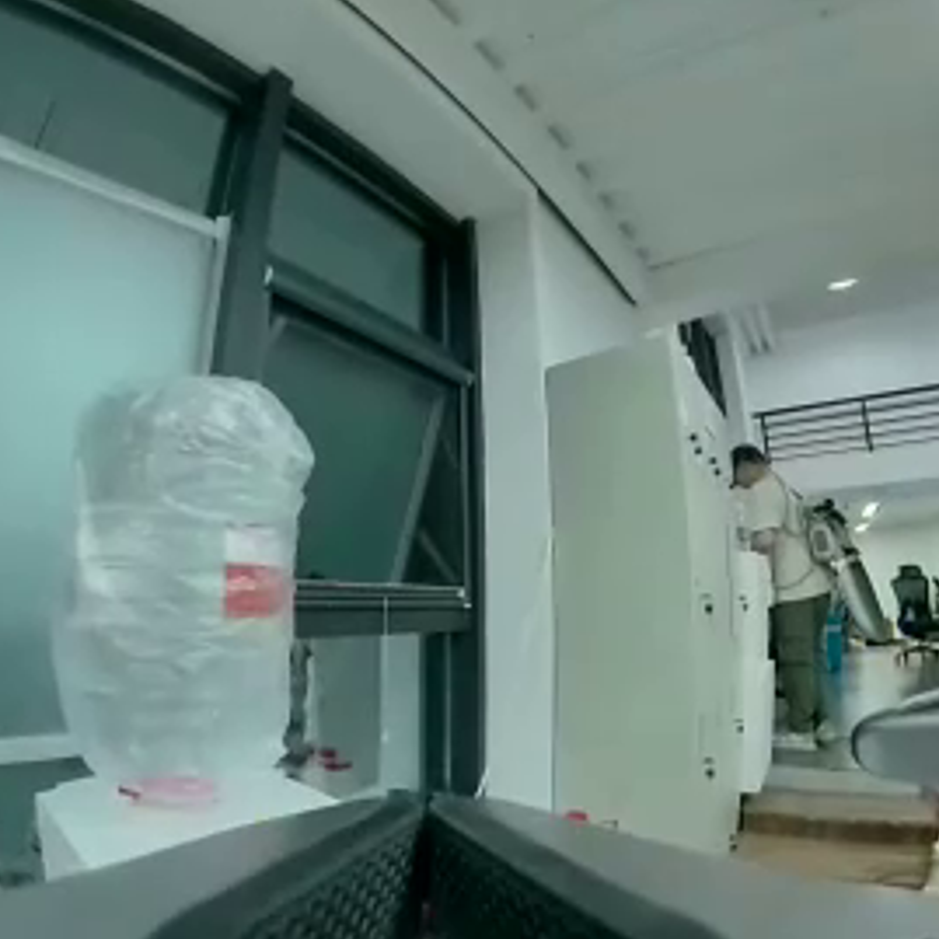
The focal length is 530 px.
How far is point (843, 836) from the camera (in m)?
1.565
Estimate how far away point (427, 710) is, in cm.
178.9
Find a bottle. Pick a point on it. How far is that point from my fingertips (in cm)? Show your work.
Where the fingertips would meet: at (450, 772), depth ~ 11.0 cm
Bottle: at (190, 581), depth ~ 49.9 cm
Forward = object depth - fingertip depth = 49.9 - 11.0 = 38.9 cm
Right of the fingertips ~ -22.9 cm
Down from the fingertips ~ -0.2 cm
Distance = sqrt(forward**2 + right**2 + down**2) = sqrt(38.9**2 + (-22.9)**2 + (-0.2)**2) = 45.1 cm
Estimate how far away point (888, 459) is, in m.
5.701
